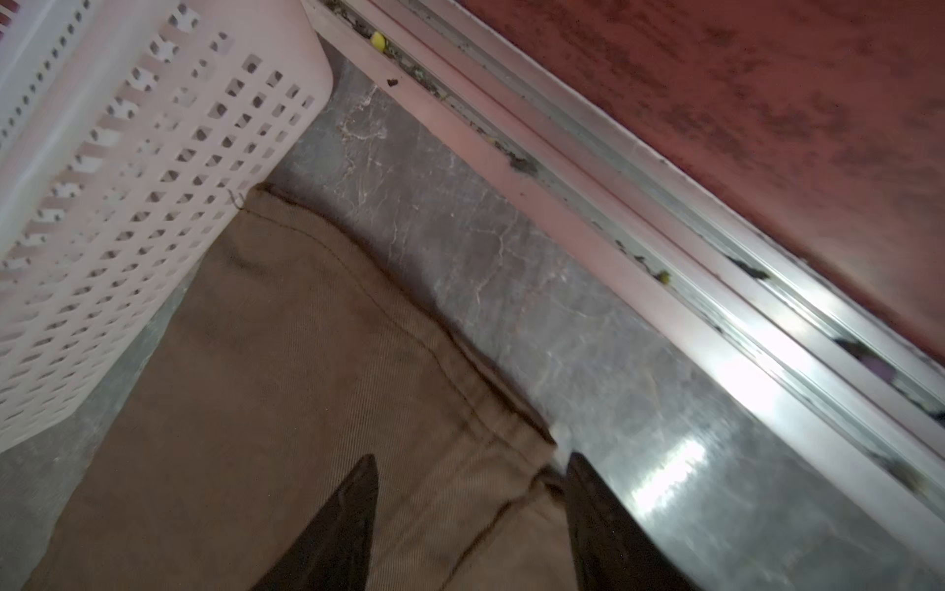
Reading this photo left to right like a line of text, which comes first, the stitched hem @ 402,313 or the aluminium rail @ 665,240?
The stitched hem.
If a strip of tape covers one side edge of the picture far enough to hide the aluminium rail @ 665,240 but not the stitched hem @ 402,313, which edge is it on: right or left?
Right.
